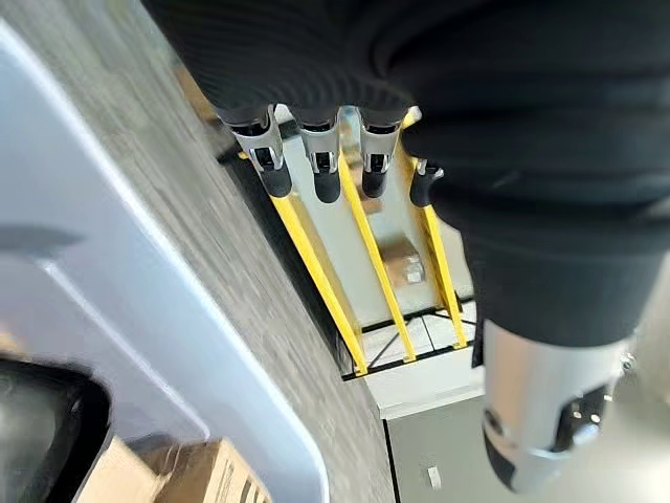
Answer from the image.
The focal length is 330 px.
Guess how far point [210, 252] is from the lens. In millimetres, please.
1020
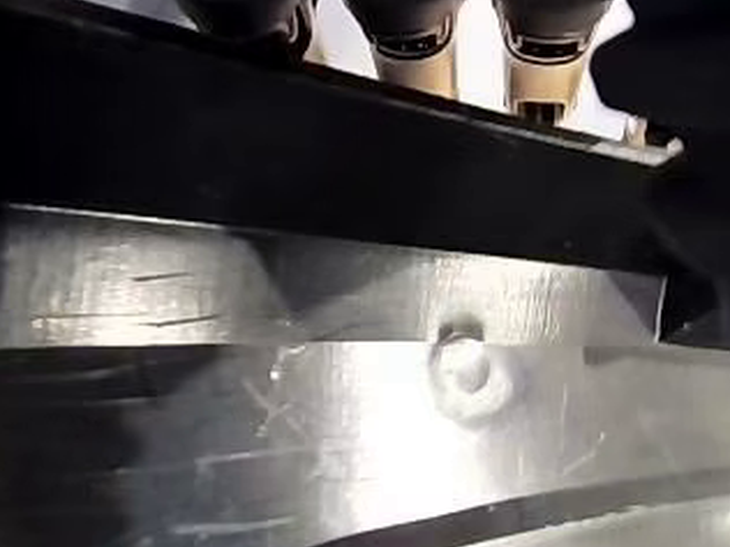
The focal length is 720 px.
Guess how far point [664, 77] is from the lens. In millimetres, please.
59
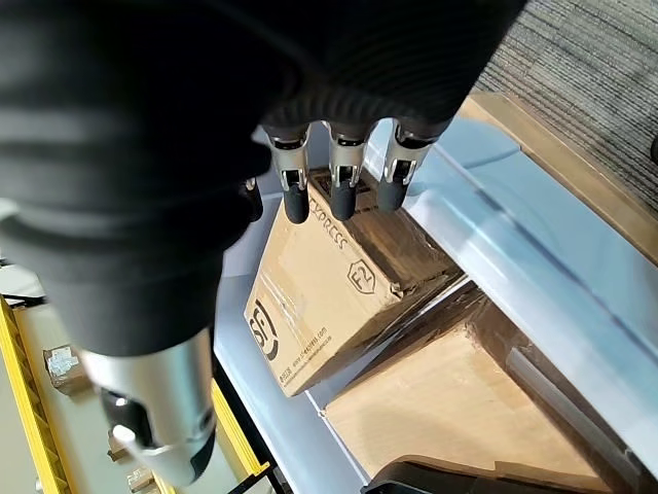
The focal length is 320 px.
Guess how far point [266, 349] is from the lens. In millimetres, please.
407
